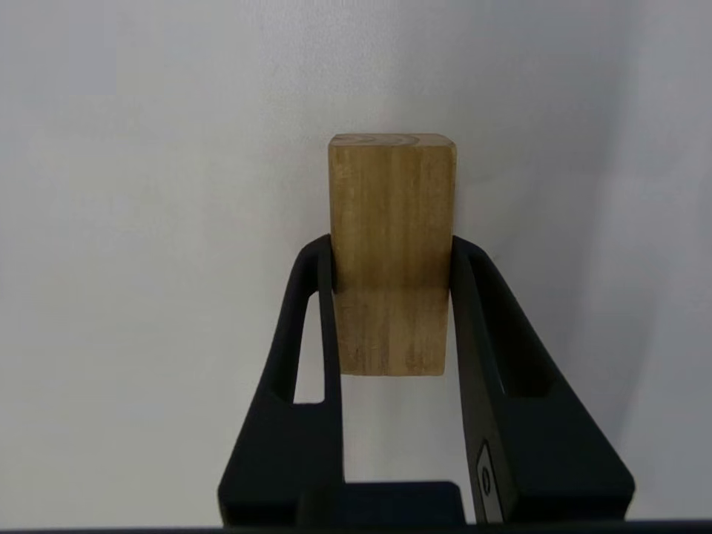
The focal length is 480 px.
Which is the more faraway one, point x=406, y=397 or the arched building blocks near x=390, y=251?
Point x=406, y=397
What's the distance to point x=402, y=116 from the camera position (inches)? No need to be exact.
~5in
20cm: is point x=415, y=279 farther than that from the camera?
No
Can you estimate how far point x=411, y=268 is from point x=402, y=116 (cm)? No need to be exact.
~5cm
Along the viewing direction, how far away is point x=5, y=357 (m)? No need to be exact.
~0.17m
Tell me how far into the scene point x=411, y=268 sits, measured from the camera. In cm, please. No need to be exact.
~12cm
